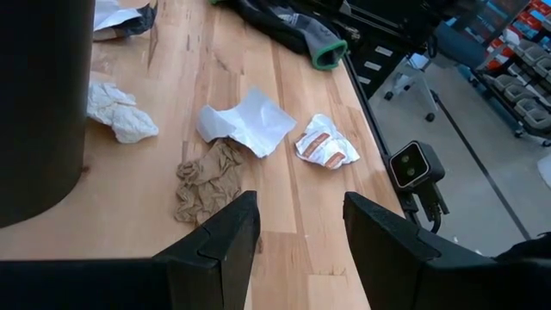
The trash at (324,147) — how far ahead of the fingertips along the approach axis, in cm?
Looks like 19.6 centimeters.
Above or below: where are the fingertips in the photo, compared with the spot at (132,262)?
In the photo, the fingertips are above the spot at (132,262).
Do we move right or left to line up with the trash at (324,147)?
Going by the photo, right.
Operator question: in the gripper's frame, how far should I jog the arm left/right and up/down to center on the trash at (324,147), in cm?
Move the gripper 4.0 centimeters right and 3.9 centimeters down.
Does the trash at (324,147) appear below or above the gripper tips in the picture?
In the picture, the trash at (324,147) is above the gripper tips.
